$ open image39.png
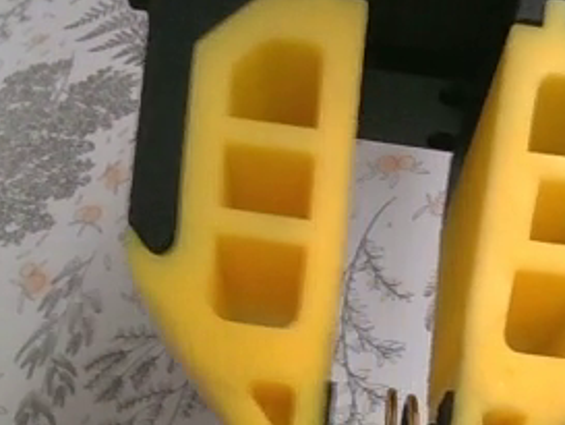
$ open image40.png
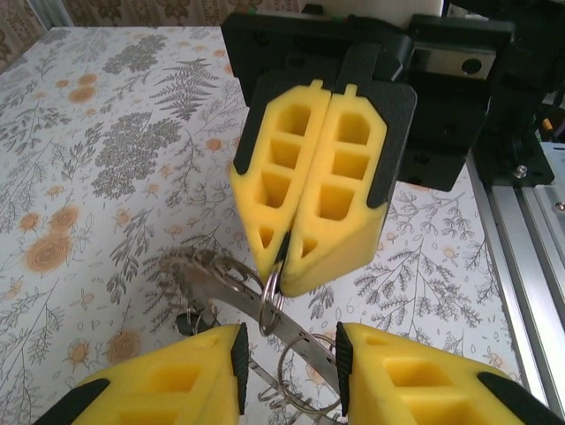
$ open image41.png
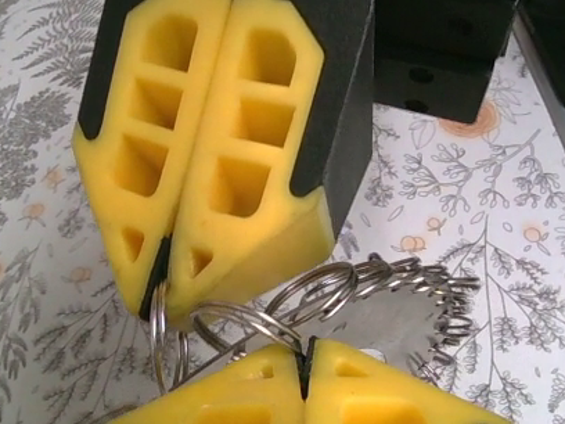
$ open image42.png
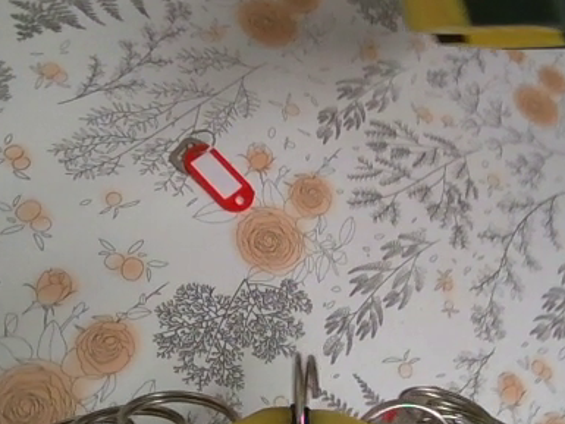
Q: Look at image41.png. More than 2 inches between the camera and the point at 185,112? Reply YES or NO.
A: YES.
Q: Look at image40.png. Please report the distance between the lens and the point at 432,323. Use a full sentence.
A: The scene depth at the point at 432,323 is 11.2 inches.
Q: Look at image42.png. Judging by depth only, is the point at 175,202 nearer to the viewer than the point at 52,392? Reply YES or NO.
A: NO.
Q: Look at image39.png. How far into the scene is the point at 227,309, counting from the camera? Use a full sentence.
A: Relative to the camera, the point at 227,309 sits at a depth of 4.1 inches.
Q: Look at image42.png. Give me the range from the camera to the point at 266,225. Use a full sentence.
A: The point at 266,225 has a depth from the camera of 13.0 inches.
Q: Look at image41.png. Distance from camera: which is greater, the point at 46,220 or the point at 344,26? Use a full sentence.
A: Of the pair the point at 46,220 and the point at 344,26, the one farther out is the point at 46,220.
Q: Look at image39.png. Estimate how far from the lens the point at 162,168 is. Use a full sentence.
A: The point at 162,168 is at a depth of 3.8 inches.
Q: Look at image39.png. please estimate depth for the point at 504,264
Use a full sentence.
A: The point at 504,264 has a depth from the camera of 3.7 inches.
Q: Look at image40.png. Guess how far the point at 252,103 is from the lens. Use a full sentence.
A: The range from the camera to the point at 252,103 is 4.5 inches.
